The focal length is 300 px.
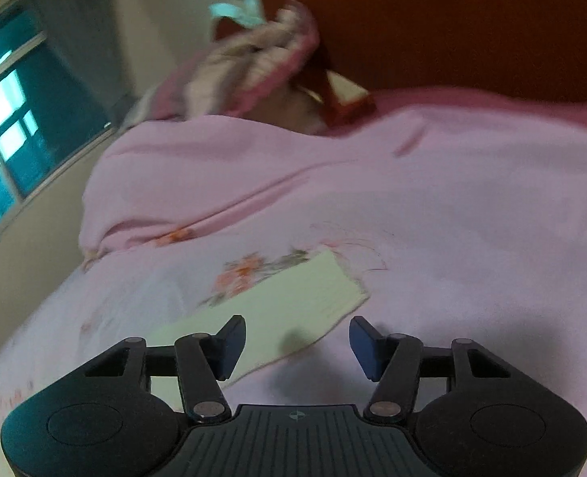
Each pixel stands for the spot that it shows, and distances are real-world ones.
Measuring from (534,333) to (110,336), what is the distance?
39.4cm

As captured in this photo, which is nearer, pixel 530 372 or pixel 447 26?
pixel 530 372

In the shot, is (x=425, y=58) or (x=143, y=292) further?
(x=425, y=58)

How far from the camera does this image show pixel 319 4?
0.480m

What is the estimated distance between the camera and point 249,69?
0.472 m

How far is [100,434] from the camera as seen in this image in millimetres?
39

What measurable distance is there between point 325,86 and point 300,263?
0.485 meters

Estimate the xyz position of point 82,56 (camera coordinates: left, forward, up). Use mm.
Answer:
(1161, 1110, 1025)

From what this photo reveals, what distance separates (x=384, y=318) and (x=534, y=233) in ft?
0.404

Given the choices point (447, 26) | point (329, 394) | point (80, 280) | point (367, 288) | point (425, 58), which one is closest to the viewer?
point (329, 394)

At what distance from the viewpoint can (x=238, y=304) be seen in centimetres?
25.1

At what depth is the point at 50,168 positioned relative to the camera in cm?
128.6

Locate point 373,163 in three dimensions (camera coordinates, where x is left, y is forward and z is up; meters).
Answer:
(-0.095, 0.339, 0.090)

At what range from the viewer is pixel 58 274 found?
132.9cm

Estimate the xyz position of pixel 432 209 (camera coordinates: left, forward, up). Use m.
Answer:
(-0.117, 0.234, 0.026)

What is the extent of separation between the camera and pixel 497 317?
0.132 m

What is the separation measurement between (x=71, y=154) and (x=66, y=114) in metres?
0.261

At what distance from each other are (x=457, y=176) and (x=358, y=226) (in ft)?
0.358

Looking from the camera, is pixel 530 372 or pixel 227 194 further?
pixel 227 194

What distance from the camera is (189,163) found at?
42.7cm

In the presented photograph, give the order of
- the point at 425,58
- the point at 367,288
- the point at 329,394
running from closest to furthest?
the point at 329,394 < the point at 367,288 < the point at 425,58

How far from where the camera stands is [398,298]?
18.1 centimetres

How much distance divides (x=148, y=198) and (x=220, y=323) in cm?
27.8
